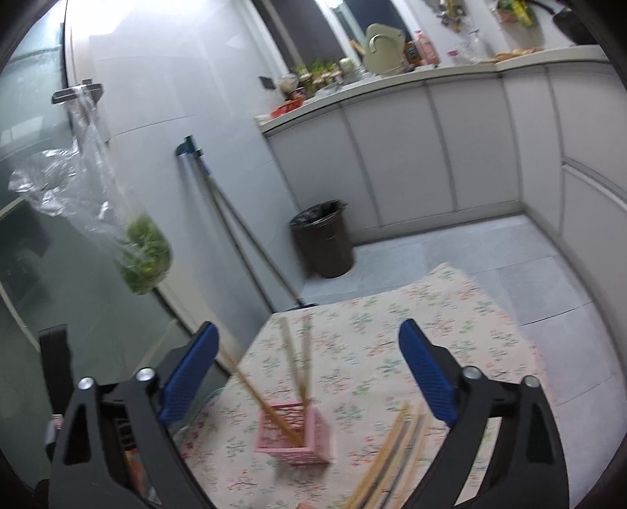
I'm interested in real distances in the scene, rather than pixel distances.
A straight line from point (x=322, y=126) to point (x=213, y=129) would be 19.4 inches long.
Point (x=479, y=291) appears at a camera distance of 15.8 inches.
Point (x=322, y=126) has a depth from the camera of 39.1 inches.
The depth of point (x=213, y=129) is 30.0 inches.
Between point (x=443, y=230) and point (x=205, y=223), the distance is 43.0 inches.
